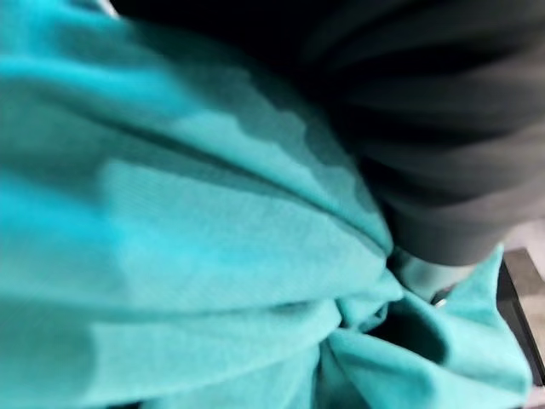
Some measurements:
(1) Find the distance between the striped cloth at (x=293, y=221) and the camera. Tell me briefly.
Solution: I can't spot any striped cloth.
